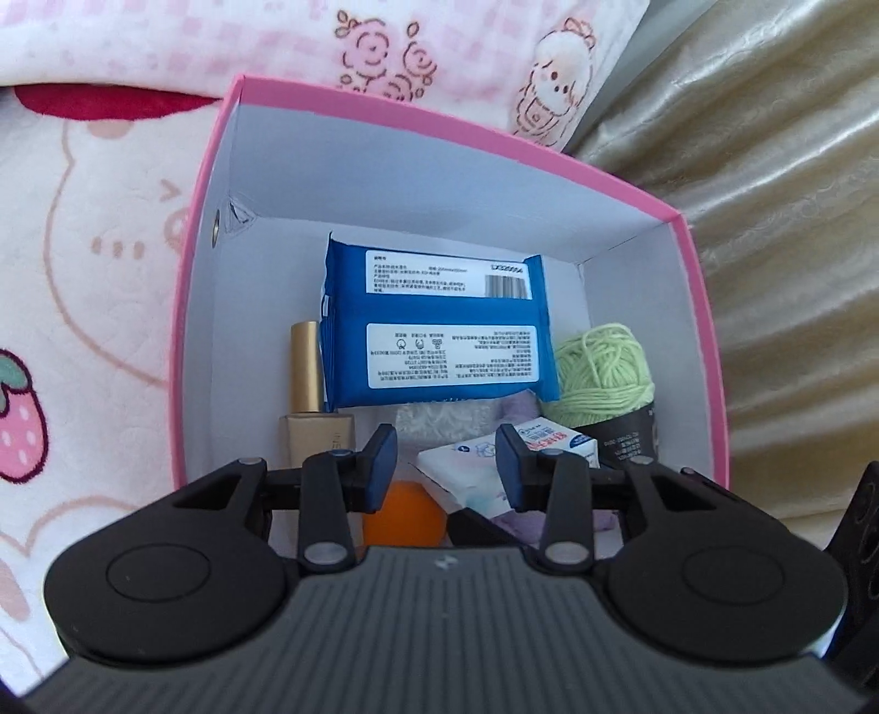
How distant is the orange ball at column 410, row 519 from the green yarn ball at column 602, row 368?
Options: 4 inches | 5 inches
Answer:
5 inches
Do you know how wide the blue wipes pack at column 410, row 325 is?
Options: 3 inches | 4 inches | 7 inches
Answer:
3 inches
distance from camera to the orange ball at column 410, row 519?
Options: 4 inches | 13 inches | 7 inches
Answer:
7 inches
